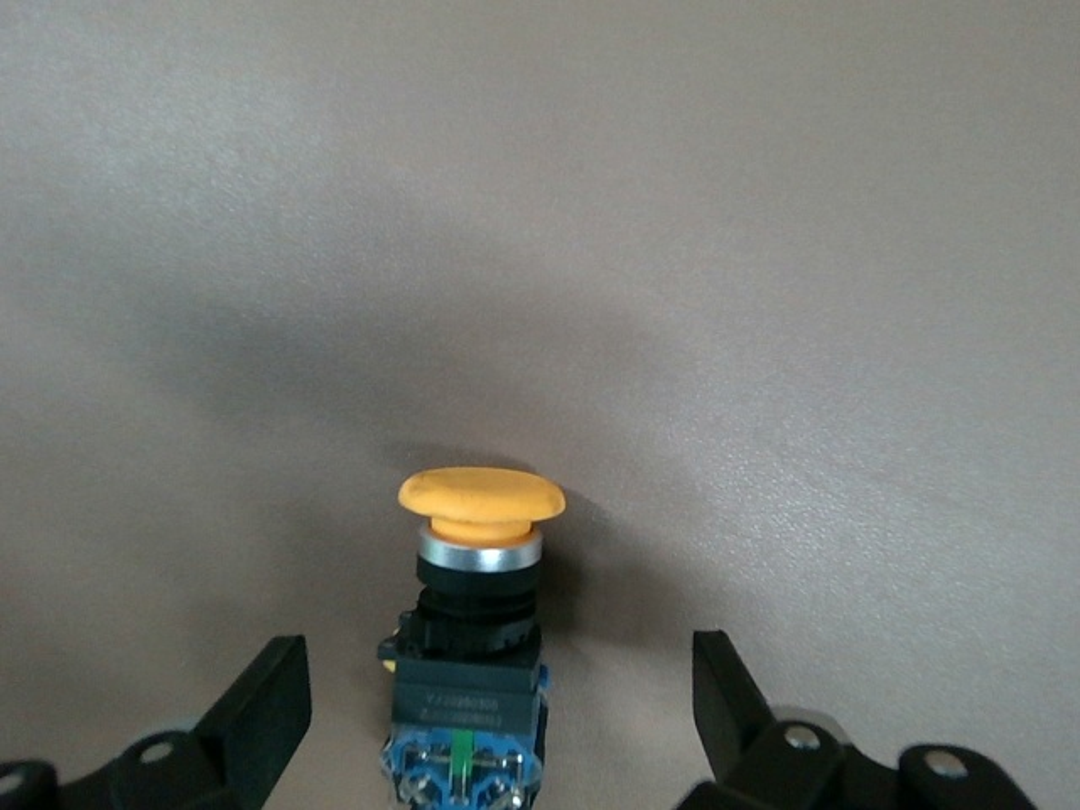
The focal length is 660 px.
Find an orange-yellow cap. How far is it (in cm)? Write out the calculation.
Position in the image: (481, 507)
Endpoints: (405, 507), (564, 507)
Size in the image = 564 - 405 = 159 px
Physical size ≈ 3.5 cm
Distance from the camera = focal length · physical size / size in the image = 660 · 3.5 / 159 = 14.5 cm
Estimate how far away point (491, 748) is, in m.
0.145
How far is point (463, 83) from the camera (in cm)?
17.0
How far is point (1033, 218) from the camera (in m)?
0.163
